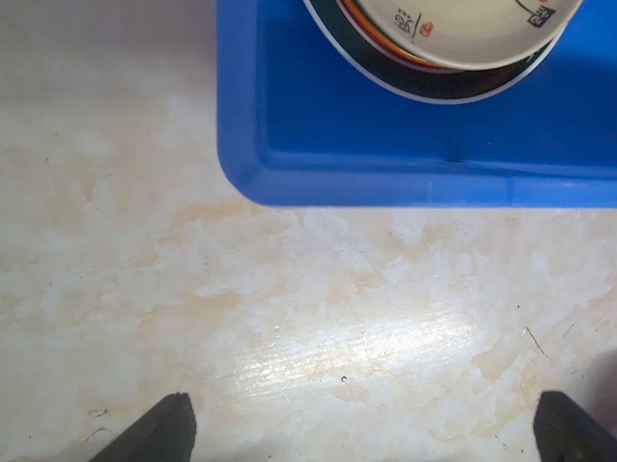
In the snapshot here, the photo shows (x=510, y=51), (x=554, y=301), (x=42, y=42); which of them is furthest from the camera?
(x=554, y=301)

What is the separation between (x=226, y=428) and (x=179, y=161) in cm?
15.6

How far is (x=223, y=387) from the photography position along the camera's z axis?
23.9 cm

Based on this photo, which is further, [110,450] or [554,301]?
[554,301]

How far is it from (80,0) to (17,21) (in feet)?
0.095

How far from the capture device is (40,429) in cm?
22.9

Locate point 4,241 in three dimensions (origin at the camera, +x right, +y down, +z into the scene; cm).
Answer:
(-14.9, 0.4, 20.8)

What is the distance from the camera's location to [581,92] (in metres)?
0.229

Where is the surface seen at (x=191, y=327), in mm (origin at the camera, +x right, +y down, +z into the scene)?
(-66, 52, 229)

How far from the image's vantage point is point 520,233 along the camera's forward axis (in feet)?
0.814

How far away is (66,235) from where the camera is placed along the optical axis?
0.211 metres

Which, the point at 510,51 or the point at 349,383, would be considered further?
the point at 349,383

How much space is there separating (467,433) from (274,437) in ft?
0.483

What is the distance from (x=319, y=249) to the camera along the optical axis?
230 mm

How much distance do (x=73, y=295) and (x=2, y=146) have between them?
0.077 metres

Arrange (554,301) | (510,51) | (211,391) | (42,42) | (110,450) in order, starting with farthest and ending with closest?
(554,301) > (211,391) > (42,42) > (510,51) > (110,450)

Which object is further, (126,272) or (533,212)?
(533,212)

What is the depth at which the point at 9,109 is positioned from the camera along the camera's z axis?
0.196 m

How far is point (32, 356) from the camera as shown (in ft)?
0.725

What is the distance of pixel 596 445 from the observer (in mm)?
68

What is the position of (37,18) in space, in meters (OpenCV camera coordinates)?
(-0.127, -0.095, 0.190)

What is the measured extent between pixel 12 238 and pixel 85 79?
8.3 cm

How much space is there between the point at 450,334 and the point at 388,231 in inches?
3.50
